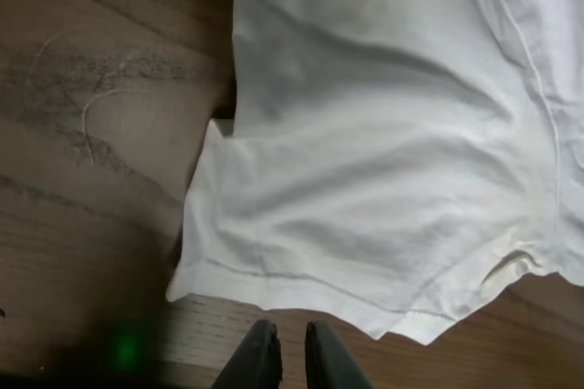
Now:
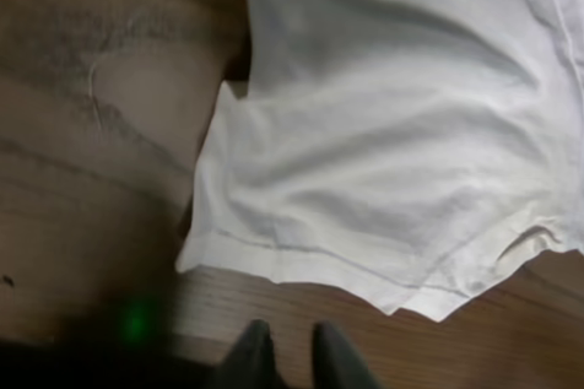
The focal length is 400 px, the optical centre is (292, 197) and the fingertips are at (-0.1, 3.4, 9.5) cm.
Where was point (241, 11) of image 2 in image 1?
[226, 55]
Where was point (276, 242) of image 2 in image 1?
[264, 270]
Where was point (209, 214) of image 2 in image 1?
[198, 244]
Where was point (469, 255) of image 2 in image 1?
[453, 280]
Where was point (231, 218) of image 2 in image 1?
[220, 248]
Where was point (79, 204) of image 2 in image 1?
[71, 236]
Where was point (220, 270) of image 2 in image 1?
[210, 298]
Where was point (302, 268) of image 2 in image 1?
[290, 294]
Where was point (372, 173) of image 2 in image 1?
[356, 203]
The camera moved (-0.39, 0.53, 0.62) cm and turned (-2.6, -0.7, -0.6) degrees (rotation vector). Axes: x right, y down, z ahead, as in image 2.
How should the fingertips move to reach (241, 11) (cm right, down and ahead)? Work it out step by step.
Match in image 1: (226, 55)
Lens distortion: small
Without the rotation = (226, 55) rotated by (2.6, 0.7, 0.6) degrees = (232, 34)
Shift in y = 34 − 11 = 23 px
Pixels from centre = 34 − 197 = -163 px
Depth = (focal length × move down − pixels from centre × move ahead) / shift = (400 × 0.53 − (-163) × 0.62) / 23 = (212 − (-101.06)) / 23 = 313.06 / 23 = 13.6 cm
Right of the camera = (x − centre x) × depth / focal length = (241 − 292) × 13.6 / 400 = -1.7 cm
Down from the camera = (y − centre y) × depth / focal length = (11 − 197) × 13.6 / 400 = -6.3 cm
Offset = (right, down, depth) − fingertips = (-1.7, -6.3, 13.6) − (-0.1, 3.4, 9.5) = (-1.6, -9.7, 4.1) cm
If I closed now, would that point be between the fingertips? no
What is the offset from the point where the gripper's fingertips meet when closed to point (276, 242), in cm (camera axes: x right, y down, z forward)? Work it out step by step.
Match in image 1: (264, 270)
Lens distortion: small
Without the rotation = (264, 270) rotated by (2.6, 0.7, 0.6) degrees = (268, 251)
Shift in y = 251 − 242 = 9 px, too small to triangulate
Depth ≈ 19.2 cm
Right of the camera = (x − centre x) × depth / focal length = (276 − 292) × 19.2 / 400 = -0.8 cm
Down from the camera = (y − centre y) × depth / focal length = (242 − 197) × 19.2 / 400 = 2.2 cm
Offset = (right, down, depth) − fingertips = (-0.8, 2.2, 19.2) − (-0.1, 3.4, 9.5) = (-0.7, -1.2, 9.7) cm
If I closed now, would that point be between the fingertips? no
